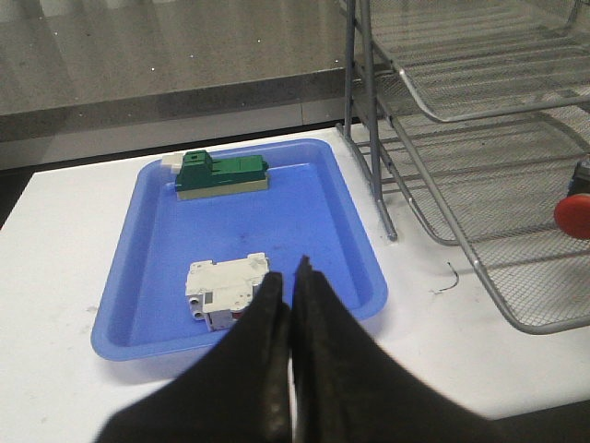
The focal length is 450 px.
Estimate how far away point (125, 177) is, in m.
0.656
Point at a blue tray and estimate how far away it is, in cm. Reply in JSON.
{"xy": [306, 214], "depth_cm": 54.0}
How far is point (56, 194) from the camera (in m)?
0.636
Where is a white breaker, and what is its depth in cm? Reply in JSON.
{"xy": [222, 288], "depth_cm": 40.7}
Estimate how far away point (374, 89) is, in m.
0.483
